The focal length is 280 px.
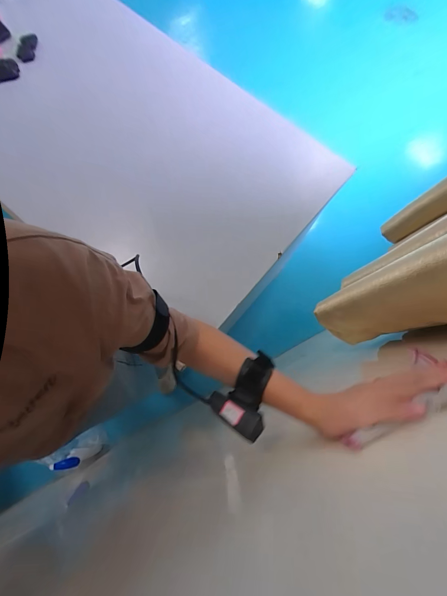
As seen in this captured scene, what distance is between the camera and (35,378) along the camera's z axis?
250 millimetres

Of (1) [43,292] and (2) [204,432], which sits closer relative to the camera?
(1) [43,292]

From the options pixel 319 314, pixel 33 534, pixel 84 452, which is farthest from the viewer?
pixel 84 452

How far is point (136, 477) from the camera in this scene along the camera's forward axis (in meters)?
1.038

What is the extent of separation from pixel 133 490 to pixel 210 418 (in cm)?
36.4

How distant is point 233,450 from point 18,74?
1305mm

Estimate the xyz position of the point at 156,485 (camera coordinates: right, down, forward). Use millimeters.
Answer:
(-244, 678, 1020)

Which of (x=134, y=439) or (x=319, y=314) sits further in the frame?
(x=134, y=439)

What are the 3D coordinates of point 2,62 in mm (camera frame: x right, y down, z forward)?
(-522, -557, 664)

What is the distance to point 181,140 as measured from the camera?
0.901 meters

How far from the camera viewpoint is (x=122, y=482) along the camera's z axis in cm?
102.4

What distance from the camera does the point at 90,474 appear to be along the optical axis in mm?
1034

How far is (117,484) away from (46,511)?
230 millimetres

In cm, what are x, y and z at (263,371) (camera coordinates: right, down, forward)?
(4.7, 8.8, 33.8)

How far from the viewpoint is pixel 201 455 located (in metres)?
1.077

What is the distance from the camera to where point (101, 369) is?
1.125 feet

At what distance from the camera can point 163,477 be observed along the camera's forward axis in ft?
3.412

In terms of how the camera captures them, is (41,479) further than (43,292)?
Yes

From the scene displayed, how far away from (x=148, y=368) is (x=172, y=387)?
45.8 cm

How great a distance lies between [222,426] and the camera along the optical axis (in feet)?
3.760

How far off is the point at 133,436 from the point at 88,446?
0.552 feet

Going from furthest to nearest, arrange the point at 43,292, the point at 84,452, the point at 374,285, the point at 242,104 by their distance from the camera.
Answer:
the point at 84,452, the point at 242,104, the point at 374,285, the point at 43,292

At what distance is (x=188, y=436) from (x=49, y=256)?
3.623 feet
